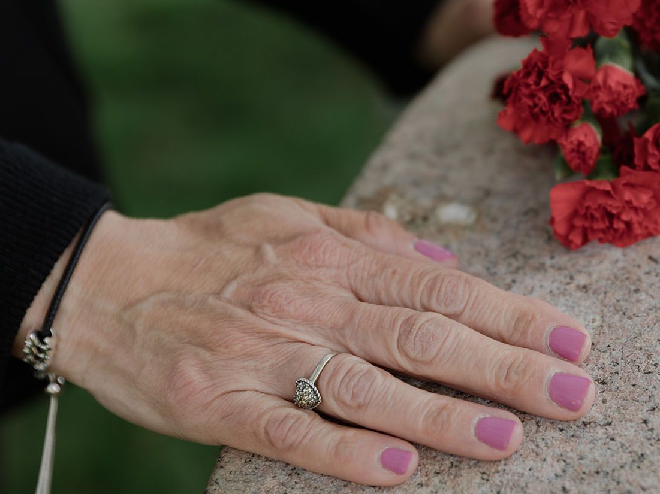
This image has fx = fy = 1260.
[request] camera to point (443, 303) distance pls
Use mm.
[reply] 376 mm
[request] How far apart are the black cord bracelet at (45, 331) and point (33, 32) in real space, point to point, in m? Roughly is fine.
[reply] 0.18 m
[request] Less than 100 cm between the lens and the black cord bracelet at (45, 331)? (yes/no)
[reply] yes
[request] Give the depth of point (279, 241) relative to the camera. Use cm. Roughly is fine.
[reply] 40 cm
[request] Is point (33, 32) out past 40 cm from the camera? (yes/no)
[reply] yes
